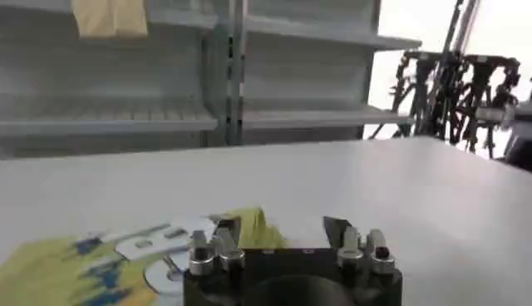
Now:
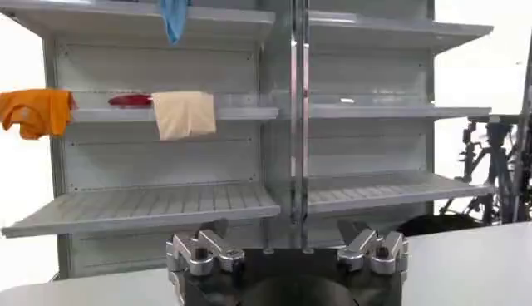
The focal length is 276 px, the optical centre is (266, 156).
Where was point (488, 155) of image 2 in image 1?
[413, 89]
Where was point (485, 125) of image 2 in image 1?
[415, 61]
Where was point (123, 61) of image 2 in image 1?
out of view
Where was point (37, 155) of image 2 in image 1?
out of view
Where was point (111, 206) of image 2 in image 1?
[30, 112]
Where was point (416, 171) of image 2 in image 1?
[352, 100]
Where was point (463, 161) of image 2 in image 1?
[393, 94]
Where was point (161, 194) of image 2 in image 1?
[91, 104]
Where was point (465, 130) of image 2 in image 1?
[399, 66]
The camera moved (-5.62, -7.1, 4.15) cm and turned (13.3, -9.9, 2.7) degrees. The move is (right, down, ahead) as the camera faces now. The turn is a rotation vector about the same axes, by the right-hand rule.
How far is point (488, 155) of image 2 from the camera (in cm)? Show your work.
In image 1: (413, 89)
Lens distortion: small
Corrected for the turn = (413, 89) rotated by (-13.3, 9.9, -2.7) degrees = (472, 142)
Parallax in x = 472 − 488 = -16 px
Pixels from centre = 472 − 266 = 206 px
Depth = (focal length × move right − pixels from centre × move ahead) ÷ parallax = (276 × (-5.62) − 206 × 4.15) ÷ (-16) = (-1551.12 − 854.9) ÷ (-16) = -2406.02 ÷ (-16) = 150.4 cm
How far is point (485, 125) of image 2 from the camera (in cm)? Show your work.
In image 1: (415, 61)
Lens distortion: small
Corrected for the turn = (415, 61) rotated by (-13.3, 9.9, -2.7) degrees = (469, 114)
Parallax in x = 469 − 485 = -16 px
Pixels from centre = 469 − 266 = 203 px
Depth = (focal length × move right − pixels from centre × move ahead) ÷ parallax = (276 × (-5.62) − 203 × 4.15) ÷ (-16) = (-1551.12 − 842.45) ÷ (-16) = -2393.57 ÷ (-16) = 149.6 cm
